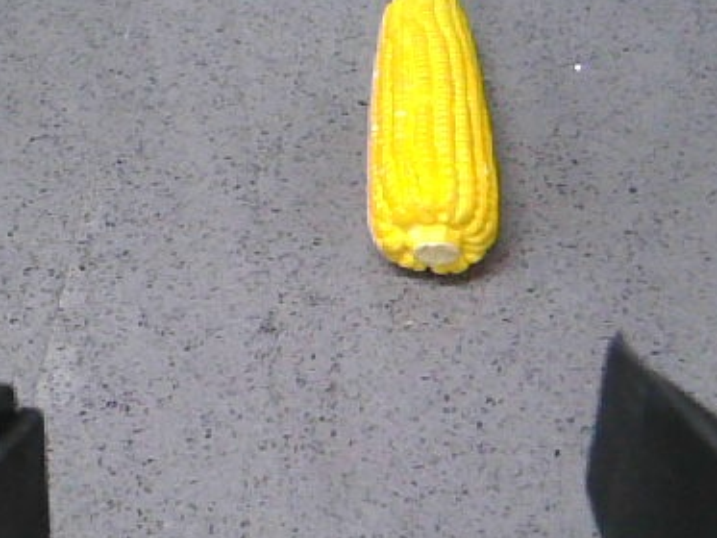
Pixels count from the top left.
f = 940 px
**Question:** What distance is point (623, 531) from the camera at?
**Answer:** About 0.111 metres.

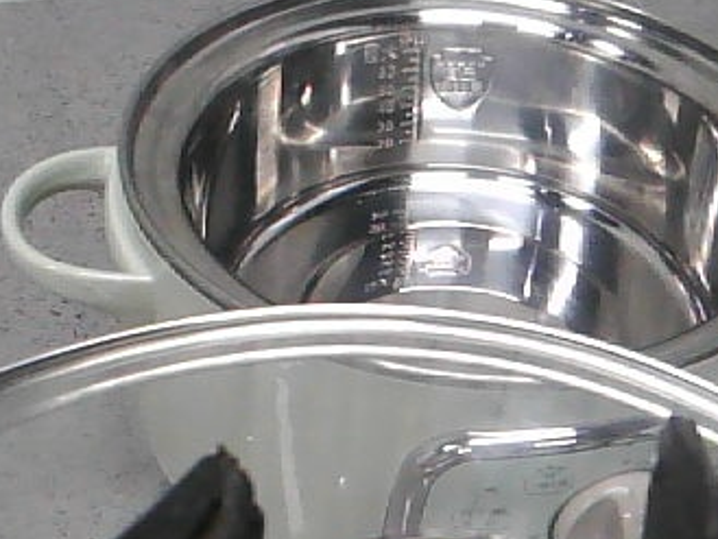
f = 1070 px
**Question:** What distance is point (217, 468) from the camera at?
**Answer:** About 0.114 metres.

